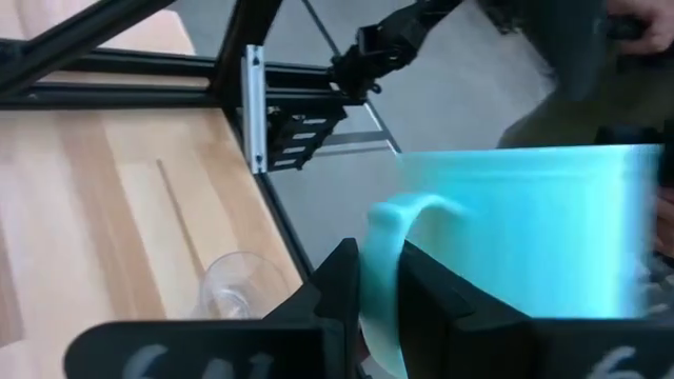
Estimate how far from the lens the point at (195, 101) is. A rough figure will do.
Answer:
around 43 centimetres
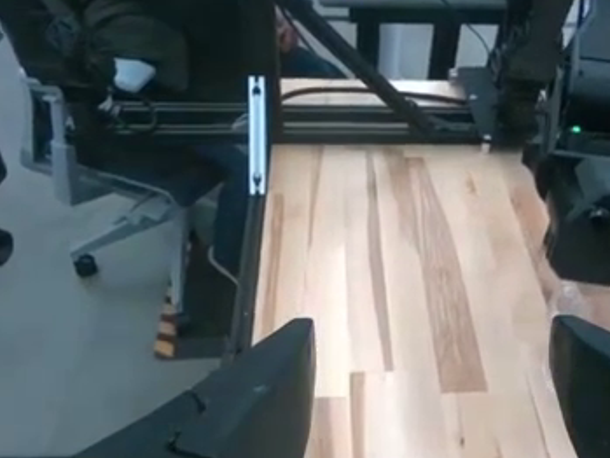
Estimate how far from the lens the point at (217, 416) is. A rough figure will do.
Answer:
around 7 centimetres
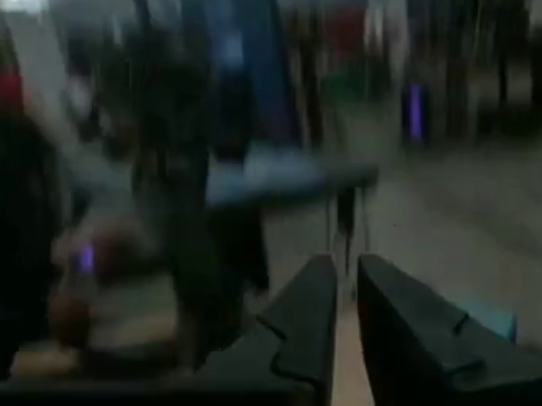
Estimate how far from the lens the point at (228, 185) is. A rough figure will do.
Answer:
around 121 centimetres
